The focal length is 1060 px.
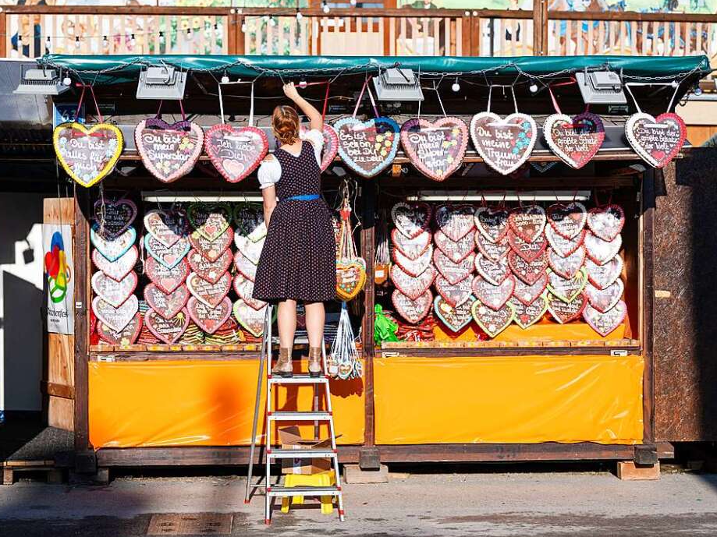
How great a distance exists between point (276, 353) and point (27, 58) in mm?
3480

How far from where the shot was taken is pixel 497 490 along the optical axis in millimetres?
8124

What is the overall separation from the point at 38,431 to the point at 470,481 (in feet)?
12.7

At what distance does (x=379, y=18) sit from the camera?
11.8m

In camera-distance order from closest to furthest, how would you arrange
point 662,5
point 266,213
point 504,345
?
point 266,213 → point 504,345 → point 662,5

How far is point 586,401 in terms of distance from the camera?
28.1 ft

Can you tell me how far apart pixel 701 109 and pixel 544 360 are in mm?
5314

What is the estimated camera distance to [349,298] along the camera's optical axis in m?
7.85

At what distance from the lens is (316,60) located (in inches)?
307

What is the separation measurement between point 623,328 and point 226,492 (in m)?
3.53

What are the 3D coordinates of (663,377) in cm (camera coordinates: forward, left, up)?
(865, -248, -89)

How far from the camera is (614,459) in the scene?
8.55 meters

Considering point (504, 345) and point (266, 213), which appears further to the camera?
point (504, 345)

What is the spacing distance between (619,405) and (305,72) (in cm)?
366

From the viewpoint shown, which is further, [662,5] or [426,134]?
[662,5]

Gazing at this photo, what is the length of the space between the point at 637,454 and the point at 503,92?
3091mm

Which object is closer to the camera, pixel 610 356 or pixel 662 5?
pixel 610 356

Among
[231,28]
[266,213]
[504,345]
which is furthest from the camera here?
[231,28]

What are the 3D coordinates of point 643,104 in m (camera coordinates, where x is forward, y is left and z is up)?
(8.61, -2.31, 1.33)

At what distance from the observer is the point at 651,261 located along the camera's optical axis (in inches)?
337

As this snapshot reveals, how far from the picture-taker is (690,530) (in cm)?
684

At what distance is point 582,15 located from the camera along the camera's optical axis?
11366 mm

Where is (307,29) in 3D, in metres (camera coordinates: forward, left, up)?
(12.01, 0.58, 2.72)
